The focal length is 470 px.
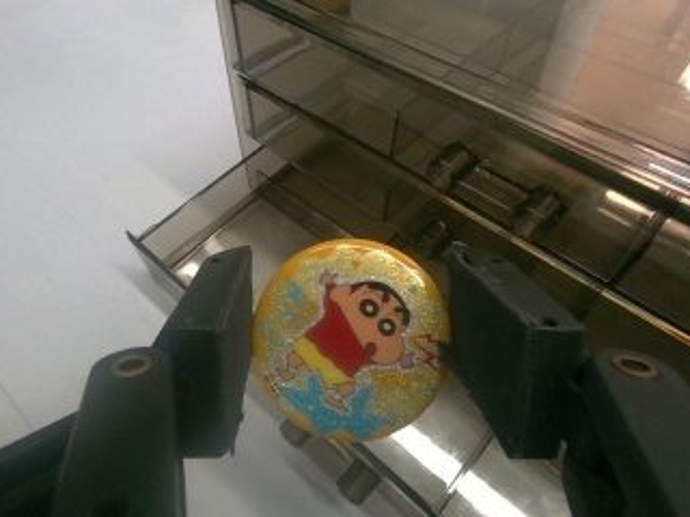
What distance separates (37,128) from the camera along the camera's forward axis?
0.262m

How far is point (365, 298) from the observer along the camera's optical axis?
0.278 feet

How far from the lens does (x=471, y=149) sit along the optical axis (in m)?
0.127

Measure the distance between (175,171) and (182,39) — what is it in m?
0.133

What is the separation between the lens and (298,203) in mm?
225

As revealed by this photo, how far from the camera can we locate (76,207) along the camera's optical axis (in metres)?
0.228

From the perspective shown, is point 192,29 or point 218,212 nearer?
point 218,212

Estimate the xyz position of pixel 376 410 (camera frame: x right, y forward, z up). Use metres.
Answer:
(0.005, 0.082, -0.026)

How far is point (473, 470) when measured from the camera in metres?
0.164

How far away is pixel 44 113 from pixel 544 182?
11.24 inches

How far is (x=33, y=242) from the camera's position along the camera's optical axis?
21.4 centimetres

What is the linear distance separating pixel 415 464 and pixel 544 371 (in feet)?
0.354

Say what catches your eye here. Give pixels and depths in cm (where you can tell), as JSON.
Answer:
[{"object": "round yellow badge", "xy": [352, 339], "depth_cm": 8.3}, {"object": "smoky transparent drawer cabinet", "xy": [542, 119]}]

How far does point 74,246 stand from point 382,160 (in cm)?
15.5

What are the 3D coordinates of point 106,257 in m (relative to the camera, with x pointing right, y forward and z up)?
(-0.111, 0.211, 0.001)

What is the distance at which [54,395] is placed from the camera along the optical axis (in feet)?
0.566

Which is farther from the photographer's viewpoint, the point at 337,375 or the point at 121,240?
the point at 121,240

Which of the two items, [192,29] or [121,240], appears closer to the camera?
[121,240]
